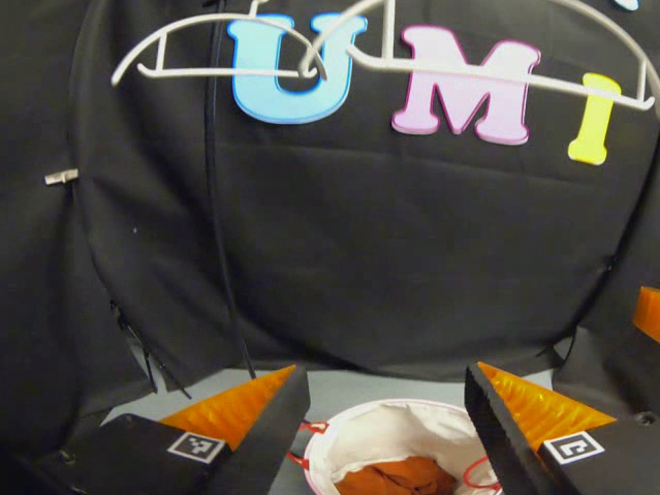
Need to know the nearer one: point 561,278 or point 181,292.
point 561,278
Estimate depth: point 358,394. [mm]
1123
How far away from the viewer does point 219,141 sit? [mm]
742
Give me the depth of point 605,148. [mm]
651
Is point 565,107 less than 1000 mm out from the lens? Yes or no?
yes
